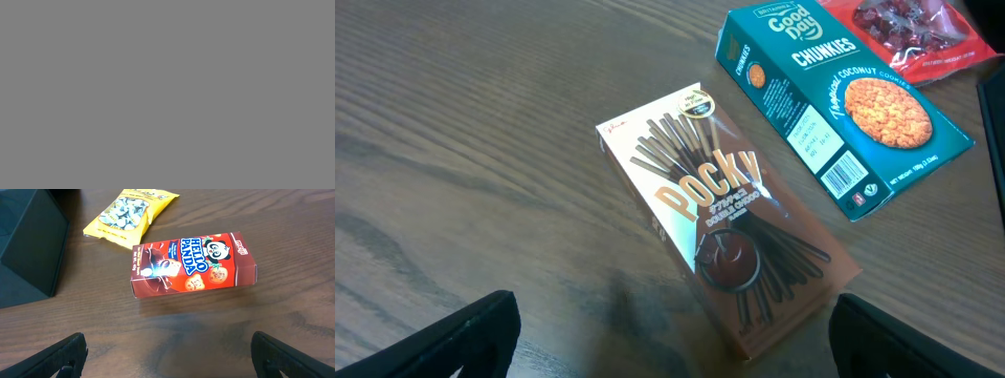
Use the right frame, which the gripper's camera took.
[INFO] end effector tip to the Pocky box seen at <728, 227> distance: 0.086 m
